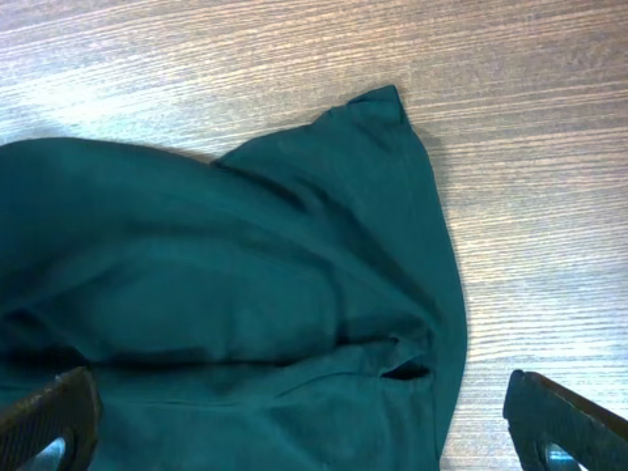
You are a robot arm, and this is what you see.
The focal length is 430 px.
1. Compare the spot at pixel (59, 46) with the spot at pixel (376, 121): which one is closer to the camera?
The spot at pixel (376, 121)
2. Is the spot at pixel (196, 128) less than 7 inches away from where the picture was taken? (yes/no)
No
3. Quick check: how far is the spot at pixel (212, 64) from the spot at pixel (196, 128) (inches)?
1.8 inches
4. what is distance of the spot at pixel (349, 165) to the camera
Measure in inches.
10.9 inches
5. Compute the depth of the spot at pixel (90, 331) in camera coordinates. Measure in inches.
12.5 inches
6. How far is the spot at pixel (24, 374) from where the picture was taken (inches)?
12.5 inches
